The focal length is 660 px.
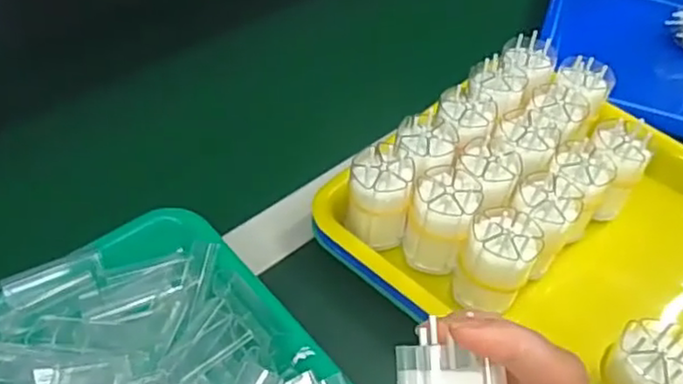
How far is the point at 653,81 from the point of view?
66.7 cm

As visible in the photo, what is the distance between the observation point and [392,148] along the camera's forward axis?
401mm

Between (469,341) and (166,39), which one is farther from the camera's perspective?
(166,39)

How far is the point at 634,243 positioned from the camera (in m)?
0.453

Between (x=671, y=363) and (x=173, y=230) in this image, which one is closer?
(x=671, y=363)

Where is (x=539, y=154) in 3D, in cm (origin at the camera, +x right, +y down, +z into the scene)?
(12.7, -2.4, 42.5)

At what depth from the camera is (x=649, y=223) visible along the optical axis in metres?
0.456

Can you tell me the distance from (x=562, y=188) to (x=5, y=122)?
0.721 m

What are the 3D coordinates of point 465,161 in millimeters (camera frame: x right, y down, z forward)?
(77, -19, 409)

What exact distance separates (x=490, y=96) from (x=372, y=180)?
4.60 inches

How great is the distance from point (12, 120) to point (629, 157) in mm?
744

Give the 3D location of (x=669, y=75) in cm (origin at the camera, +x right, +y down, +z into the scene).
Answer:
(32.9, -11.7, 66.2)

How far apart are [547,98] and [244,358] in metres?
0.266

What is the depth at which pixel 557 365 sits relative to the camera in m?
0.210

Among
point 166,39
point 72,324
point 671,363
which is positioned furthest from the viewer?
point 166,39

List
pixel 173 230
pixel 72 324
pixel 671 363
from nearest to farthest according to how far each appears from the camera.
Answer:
1. pixel 671 363
2. pixel 72 324
3. pixel 173 230

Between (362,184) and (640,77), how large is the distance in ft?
1.371

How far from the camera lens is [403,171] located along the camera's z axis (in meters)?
0.399

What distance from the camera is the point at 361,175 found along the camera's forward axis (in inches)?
15.49

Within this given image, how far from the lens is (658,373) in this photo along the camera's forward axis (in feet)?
1.075

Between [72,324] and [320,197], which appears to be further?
[320,197]

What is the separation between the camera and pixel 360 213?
0.410 m

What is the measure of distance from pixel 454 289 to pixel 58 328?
232 millimetres
